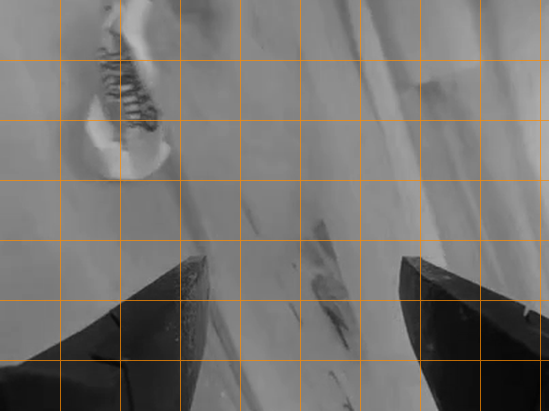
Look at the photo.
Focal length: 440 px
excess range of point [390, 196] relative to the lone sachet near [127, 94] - 30 mm.
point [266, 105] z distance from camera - 163 mm.
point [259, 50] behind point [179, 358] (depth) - 81 mm.
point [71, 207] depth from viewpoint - 147 mm.
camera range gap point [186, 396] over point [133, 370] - 26 mm.
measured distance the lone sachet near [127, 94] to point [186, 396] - 100 mm.
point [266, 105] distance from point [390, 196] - 60 mm.
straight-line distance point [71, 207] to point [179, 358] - 88 mm.
